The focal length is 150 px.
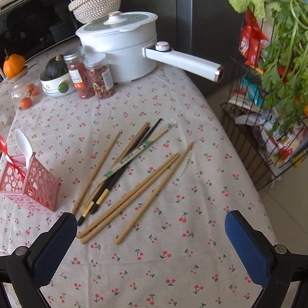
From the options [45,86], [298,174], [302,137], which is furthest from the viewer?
[298,174]

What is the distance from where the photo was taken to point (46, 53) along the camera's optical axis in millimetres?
530

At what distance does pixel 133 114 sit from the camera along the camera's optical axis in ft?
1.359

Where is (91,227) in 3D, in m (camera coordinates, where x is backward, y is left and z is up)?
(-0.264, 0.105, -0.124)

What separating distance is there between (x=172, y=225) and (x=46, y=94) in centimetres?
56.9

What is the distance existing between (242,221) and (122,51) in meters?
0.444

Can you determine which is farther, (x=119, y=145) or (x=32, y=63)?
(x=32, y=63)

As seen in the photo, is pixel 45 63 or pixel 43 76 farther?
pixel 45 63

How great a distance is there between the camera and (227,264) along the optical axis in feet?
0.691

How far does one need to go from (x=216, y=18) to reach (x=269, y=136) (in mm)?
529

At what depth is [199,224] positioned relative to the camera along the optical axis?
0.256 m

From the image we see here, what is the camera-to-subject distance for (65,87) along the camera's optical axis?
1.352ft

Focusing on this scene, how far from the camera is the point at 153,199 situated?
0.290 meters

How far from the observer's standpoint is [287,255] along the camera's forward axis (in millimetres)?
55

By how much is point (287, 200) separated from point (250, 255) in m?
0.732

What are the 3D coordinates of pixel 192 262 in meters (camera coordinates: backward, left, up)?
(-0.221, -0.058, -0.160)

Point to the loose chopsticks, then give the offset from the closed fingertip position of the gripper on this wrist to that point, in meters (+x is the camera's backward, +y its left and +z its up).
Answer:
[116,179], offset (-0.190, 0.070, -0.006)

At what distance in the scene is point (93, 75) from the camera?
15.42 inches
